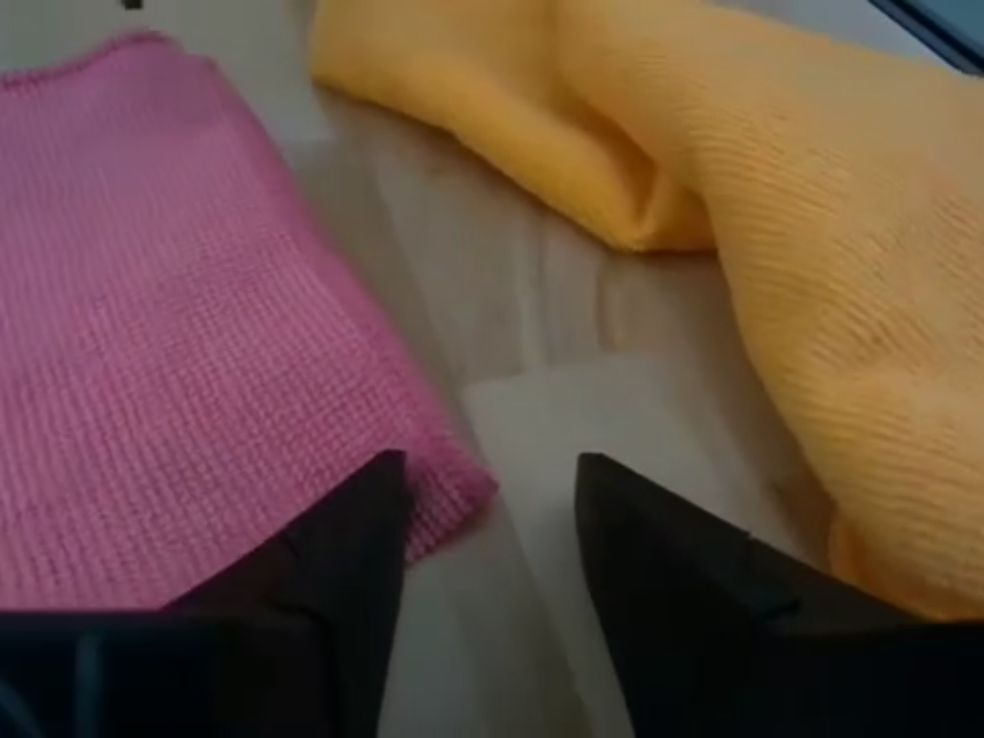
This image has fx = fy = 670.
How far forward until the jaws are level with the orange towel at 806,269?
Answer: 0.2 in
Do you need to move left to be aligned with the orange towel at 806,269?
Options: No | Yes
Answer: No
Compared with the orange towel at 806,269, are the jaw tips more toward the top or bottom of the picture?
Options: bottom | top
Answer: bottom
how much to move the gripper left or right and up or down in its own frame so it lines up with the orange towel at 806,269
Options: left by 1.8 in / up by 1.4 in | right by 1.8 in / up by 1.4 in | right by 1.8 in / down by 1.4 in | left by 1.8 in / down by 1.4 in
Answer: right by 1.8 in / up by 1.4 in
